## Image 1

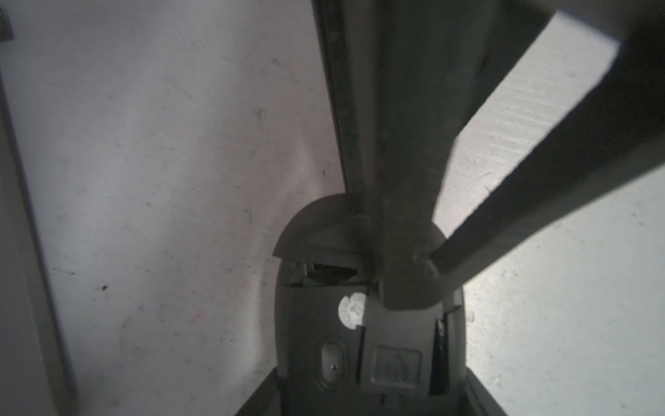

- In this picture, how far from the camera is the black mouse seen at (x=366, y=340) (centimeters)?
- Looks like 7.9 centimeters.
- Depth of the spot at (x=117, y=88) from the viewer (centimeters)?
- Approximately 11.5 centimeters.
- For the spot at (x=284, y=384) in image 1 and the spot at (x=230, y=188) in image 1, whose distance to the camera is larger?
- The spot at (x=230, y=188) in image 1 is the more distant one.
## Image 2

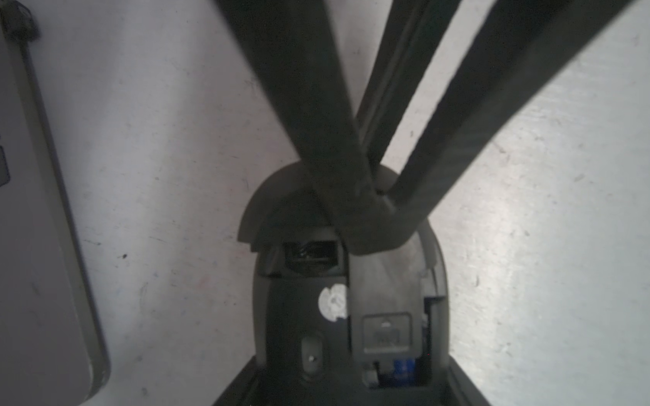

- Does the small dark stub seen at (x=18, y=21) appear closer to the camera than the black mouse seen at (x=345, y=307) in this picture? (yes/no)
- no
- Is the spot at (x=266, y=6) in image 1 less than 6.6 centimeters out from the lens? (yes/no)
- no
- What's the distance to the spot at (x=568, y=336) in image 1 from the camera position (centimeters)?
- About 9.7 centimeters from the camera.
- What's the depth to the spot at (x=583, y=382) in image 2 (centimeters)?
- 9.3 centimeters.
